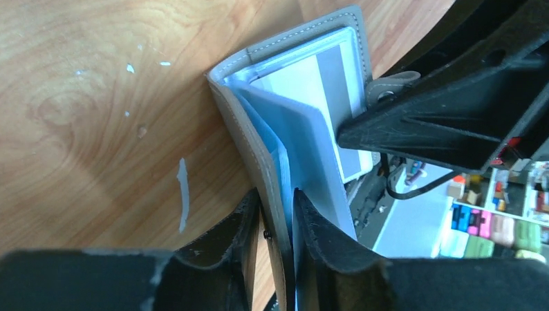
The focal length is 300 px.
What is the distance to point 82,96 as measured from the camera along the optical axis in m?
0.098

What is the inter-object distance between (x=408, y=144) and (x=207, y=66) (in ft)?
0.379

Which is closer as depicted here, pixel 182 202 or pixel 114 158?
pixel 114 158

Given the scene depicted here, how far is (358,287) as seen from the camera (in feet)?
0.140

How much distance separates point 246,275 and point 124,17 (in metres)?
0.095

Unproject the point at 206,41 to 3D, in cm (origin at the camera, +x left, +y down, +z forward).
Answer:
(3.0, -4.9, 13.1)

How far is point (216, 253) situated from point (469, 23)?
15.7 centimetres

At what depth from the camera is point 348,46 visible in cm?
14.1

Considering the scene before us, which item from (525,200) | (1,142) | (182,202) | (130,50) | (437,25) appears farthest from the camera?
(525,200)

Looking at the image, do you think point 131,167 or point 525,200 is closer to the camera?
point 131,167

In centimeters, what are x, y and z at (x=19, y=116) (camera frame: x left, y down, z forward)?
(7.3, -1.1, 8.6)

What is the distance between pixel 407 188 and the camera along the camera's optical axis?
16.18 inches

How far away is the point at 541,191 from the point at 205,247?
193.75 inches

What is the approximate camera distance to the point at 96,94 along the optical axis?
3.96 inches

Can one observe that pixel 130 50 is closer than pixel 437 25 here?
Yes

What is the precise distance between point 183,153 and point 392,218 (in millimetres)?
335

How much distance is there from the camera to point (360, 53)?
146 mm

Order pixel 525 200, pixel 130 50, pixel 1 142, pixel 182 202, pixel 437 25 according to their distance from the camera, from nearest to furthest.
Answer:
pixel 1 142, pixel 130 50, pixel 182 202, pixel 437 25, pixel 525 200

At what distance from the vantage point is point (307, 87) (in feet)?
0.483

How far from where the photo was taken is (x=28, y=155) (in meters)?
0.089

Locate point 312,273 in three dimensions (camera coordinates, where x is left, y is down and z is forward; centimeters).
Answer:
(-0.9, 2.9, 7.3)

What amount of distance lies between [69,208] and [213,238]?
5.3 cm

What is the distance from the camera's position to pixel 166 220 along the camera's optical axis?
129mm
